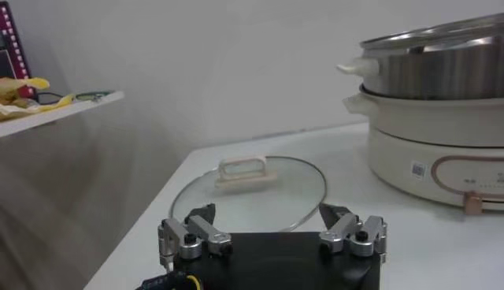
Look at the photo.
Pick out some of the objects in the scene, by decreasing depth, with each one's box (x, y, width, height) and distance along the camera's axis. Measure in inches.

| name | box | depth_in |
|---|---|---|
| glass pot lid | [169, 156, 158, 76] | 18.2 |
| white electric cooker | [338, 13, 166, 201] | 11.9 |
| stainless steel steamer pot | [338, 13, 166, 87] | 10.6 |
| glass pot lid | [361, 13, 143, 37] | 9.9 |

